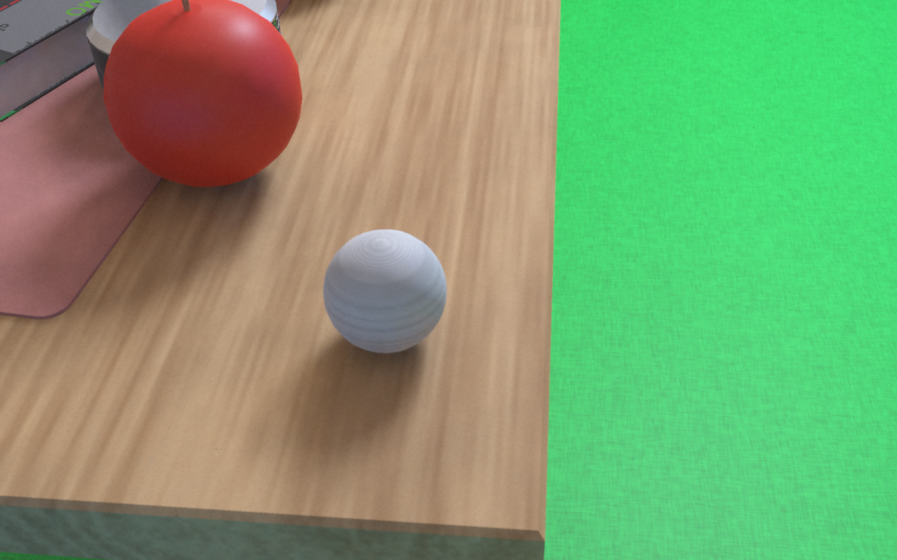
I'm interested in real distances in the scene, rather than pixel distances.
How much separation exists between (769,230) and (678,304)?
21.6 centimetres

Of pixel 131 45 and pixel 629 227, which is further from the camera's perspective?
pixel 629 227

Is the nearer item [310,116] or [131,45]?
[131,45]

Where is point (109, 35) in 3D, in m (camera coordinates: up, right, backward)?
(0.106, -0.146, -0.424)

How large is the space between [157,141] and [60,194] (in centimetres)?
6.5

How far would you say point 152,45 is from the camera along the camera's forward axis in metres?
0.35

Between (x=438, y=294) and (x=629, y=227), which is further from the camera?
(x=629, y=227)

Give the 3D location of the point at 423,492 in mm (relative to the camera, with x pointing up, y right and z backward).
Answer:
(-61, -7, -282)

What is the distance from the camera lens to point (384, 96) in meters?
0.45

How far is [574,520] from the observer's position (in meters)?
1.03

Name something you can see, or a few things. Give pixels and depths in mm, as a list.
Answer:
- ball [385,290]: 298 mm

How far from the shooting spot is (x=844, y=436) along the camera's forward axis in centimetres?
110.6

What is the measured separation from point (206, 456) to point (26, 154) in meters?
0.20

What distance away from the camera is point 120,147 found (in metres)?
0.42

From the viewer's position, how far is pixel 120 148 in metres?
0.42

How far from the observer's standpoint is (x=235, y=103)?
1.163 ft

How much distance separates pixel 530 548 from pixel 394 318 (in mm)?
79

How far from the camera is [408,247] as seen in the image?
30.6 centimetres
